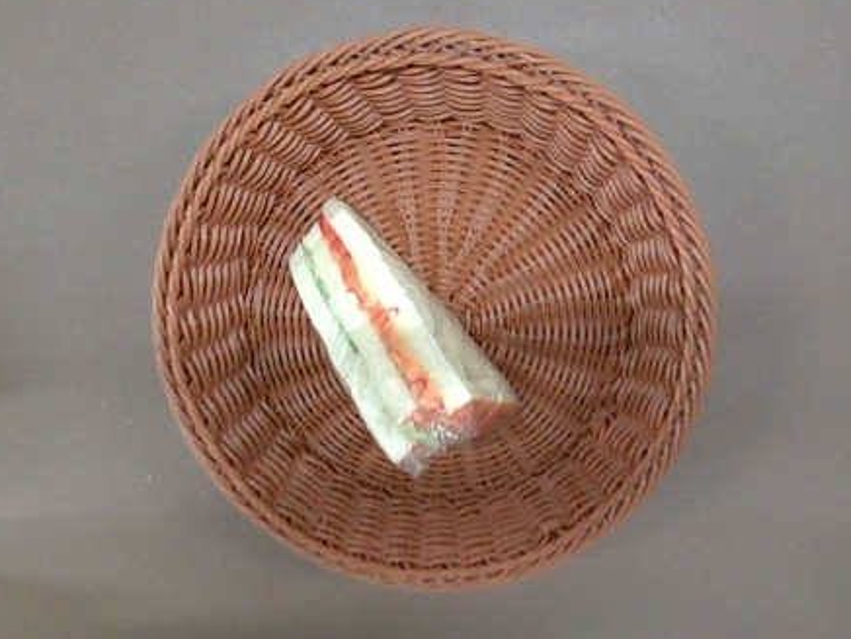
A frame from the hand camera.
Prompt: If a pan meant to centre the basket located at (615, 196) went the right way but far too far, which edge of the view would the basket located at (615, 196) drift toward, left or right?
Response: left

Prompt: From the camera's own point of view, is the basket located at (615, 196) toward its left or right?
Response: right

